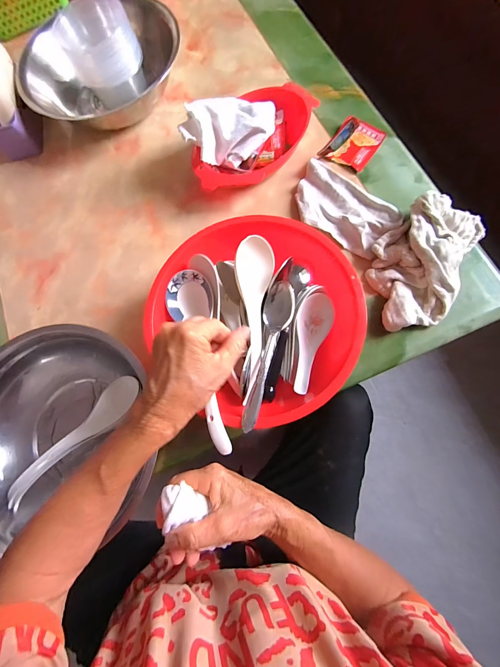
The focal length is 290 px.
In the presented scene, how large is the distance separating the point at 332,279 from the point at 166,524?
307mm

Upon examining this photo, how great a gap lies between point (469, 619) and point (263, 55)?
1.35 m

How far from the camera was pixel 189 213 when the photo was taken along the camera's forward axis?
476 mm

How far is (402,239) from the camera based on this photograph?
406 millimetres

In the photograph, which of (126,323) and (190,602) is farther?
(126,323)

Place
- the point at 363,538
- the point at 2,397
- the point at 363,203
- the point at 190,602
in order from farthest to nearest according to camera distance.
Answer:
the point at 363,538 → the point at 363,203 → the point at 2,397 → the point at 190,602

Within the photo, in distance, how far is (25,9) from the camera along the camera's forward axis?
590 millimetres

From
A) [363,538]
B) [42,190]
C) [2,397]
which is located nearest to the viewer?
[2,397]

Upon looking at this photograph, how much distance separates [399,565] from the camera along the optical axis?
71.5cm

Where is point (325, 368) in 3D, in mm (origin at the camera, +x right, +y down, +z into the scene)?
(87, 40, 333)

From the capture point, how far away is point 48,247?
0.48m

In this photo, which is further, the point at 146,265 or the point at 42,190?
the point at 42,190

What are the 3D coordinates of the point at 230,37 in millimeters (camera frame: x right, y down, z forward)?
(-38, -569, 560)

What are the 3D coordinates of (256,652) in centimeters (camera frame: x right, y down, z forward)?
(0.5, 23.8, 21.7)

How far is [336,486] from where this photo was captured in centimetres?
40.6

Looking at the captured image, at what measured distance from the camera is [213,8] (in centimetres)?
58.4

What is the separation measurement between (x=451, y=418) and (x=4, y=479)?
967mm

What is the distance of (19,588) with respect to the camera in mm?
212

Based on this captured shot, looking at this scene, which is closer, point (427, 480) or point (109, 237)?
point (109, 237)

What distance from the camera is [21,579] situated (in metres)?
0.21

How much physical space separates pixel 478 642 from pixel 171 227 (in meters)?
1.19

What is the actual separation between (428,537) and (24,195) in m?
1.16

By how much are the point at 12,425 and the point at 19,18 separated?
2.663ft
